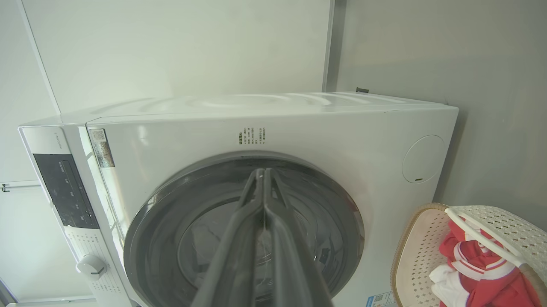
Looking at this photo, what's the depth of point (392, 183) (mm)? ~463 mm
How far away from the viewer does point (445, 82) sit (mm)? ~484 mm
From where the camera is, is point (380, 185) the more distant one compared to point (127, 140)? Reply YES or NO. YES
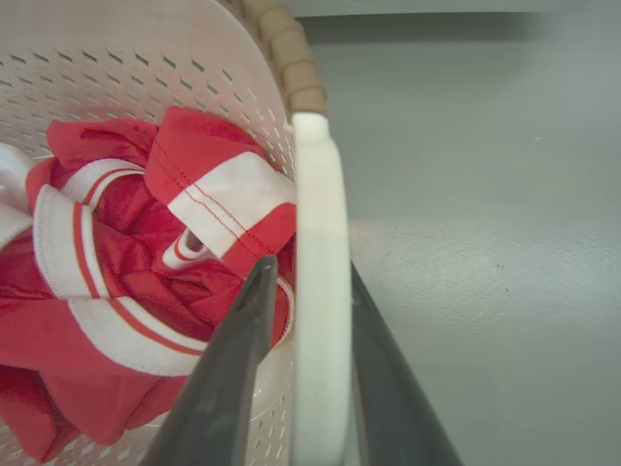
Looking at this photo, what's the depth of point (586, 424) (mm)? ~166 mm
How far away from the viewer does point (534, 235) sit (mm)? ~190 mm
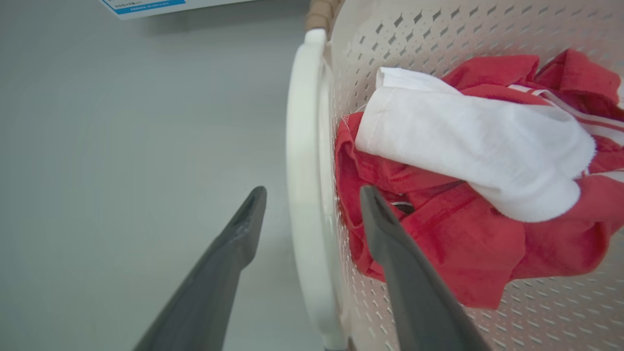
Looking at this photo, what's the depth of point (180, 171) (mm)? ~248 mm
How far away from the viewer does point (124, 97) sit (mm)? ~254 mm
